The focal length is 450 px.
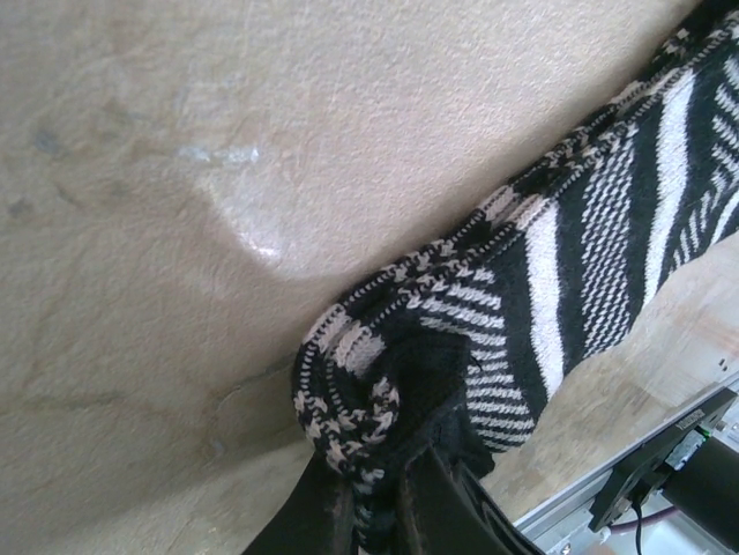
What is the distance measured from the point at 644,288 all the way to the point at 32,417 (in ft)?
0.500

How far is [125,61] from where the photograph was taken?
0.048m

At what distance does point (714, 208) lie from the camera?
0.141m

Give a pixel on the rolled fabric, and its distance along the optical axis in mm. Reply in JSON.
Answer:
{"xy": [381, 399], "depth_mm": 77}

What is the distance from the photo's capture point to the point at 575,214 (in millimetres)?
97

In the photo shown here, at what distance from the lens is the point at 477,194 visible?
9.1 centimetres

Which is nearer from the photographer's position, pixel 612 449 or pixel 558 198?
pixel 558 198

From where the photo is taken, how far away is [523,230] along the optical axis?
0.088m

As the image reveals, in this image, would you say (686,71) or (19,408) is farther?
(686,71)

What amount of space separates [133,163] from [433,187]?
5.0 centimetres

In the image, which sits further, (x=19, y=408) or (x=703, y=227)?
(x=703, y=227)

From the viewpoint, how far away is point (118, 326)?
0.062m

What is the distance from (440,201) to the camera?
3.38 inches

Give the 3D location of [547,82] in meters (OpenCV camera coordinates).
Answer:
(0.035, -0.037, 0.087)

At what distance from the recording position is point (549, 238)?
9.5 centimetres

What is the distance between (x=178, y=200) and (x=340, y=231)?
0.027m

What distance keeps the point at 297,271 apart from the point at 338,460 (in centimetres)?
3.1

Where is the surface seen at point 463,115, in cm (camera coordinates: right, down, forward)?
(1.7, -2.8, 7.9)
